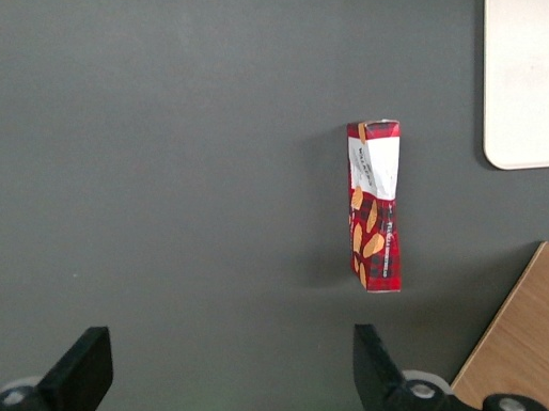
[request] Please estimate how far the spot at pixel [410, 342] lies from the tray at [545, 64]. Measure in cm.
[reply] 44.0 cm
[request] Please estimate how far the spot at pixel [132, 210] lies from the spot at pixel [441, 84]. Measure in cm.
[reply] 47.5 cm
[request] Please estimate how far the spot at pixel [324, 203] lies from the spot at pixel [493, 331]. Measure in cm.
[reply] 31.5 cm
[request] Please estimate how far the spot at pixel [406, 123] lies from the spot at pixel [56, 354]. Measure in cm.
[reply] 64.1 cm
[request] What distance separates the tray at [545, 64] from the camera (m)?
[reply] 0.572 m
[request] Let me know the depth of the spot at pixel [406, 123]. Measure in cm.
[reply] 58.6 cm
